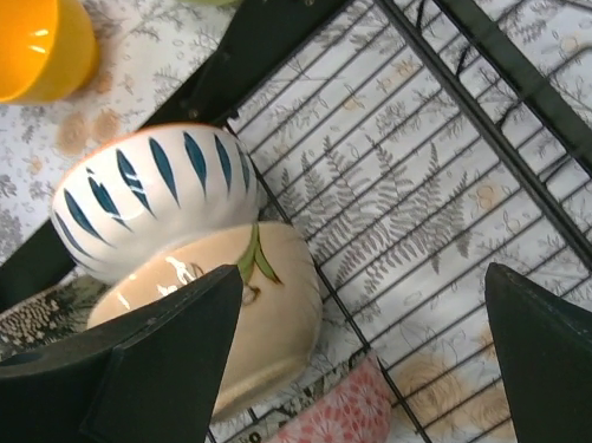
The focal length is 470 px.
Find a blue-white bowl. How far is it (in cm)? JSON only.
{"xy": [162, 187], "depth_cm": 22.1}
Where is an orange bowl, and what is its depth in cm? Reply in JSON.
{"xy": [28, 50], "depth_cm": 39.0}
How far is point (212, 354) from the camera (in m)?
0.121
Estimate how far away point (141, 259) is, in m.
0.231
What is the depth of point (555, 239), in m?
0.248
